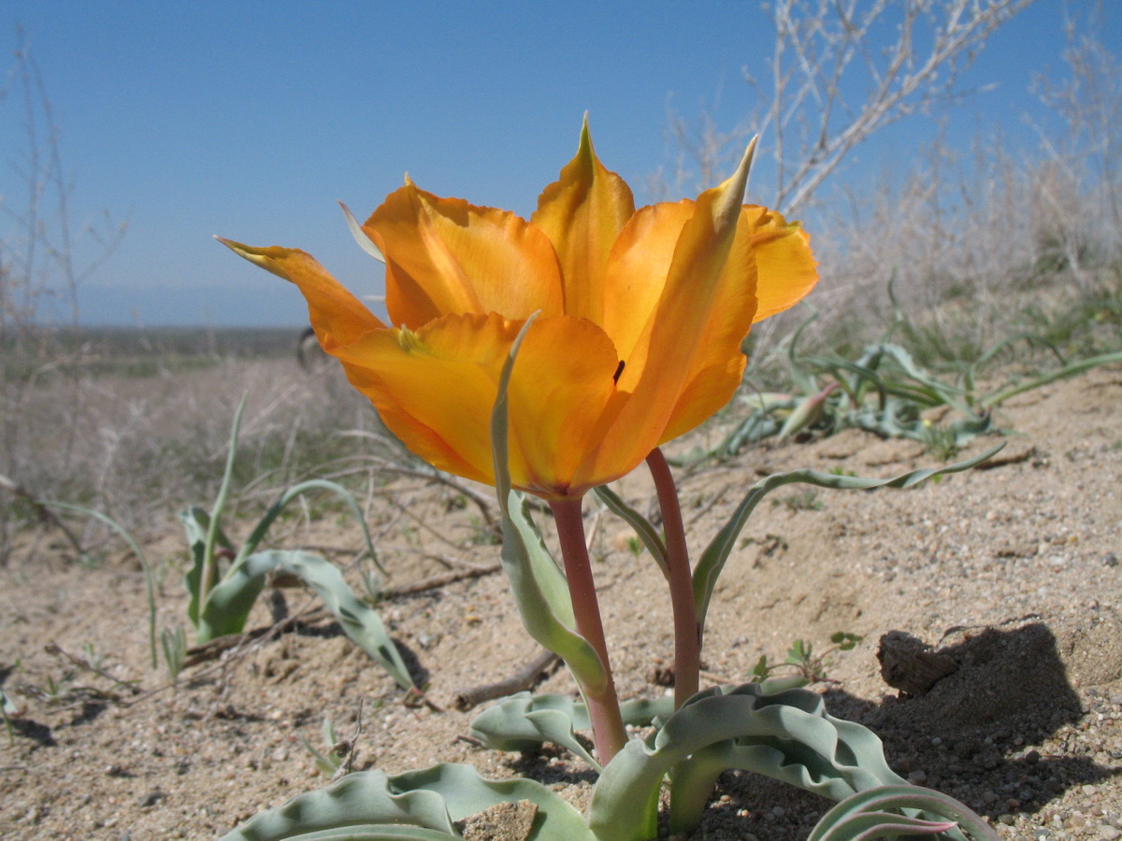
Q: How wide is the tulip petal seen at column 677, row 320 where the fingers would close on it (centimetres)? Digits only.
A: 2.4
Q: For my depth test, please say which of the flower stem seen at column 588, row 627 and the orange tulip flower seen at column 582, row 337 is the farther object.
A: flower stem
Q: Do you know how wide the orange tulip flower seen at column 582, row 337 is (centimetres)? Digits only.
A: 8.0
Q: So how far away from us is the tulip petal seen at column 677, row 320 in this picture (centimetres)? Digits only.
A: 17.8
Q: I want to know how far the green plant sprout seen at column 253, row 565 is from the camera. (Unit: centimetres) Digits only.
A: 36.0
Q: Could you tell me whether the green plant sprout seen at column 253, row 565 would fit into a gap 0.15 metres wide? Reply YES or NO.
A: YES
